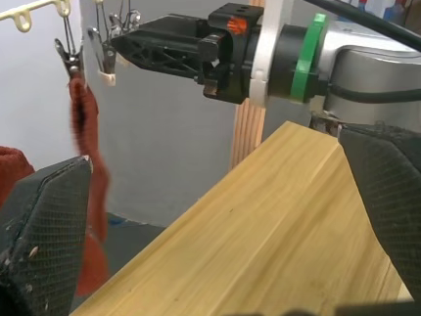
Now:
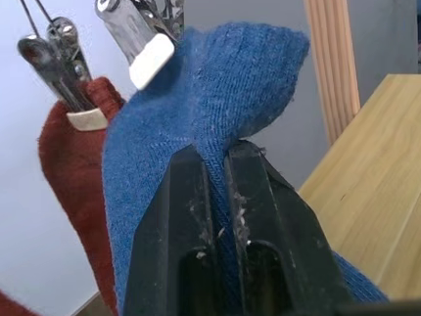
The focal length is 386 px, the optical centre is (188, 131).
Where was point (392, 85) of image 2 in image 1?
[286, 131]
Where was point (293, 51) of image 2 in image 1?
moved
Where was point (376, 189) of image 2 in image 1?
[255, 209]
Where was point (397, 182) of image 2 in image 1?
[270, 208]
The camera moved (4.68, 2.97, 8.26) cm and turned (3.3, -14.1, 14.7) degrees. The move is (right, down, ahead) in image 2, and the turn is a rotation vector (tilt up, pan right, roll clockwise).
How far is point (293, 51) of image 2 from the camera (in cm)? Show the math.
Match in image 1: it moved, so can't triangulate
Depth by eye ≈ 10.3 cm
